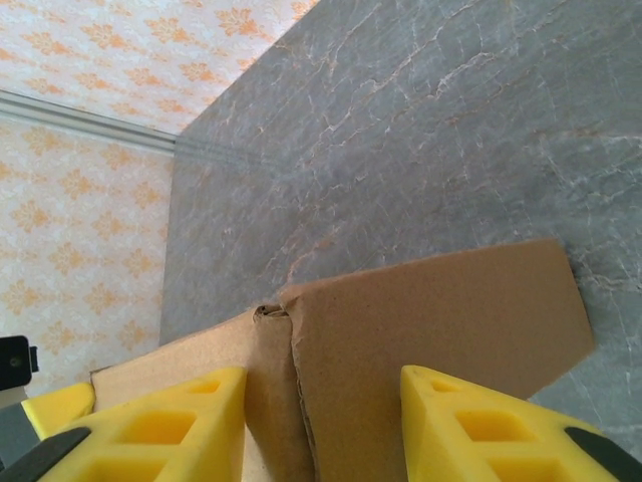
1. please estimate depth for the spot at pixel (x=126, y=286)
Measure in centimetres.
77.2
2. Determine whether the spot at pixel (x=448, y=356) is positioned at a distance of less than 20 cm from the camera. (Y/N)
Y
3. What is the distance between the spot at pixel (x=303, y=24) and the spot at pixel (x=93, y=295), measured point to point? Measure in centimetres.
62.2
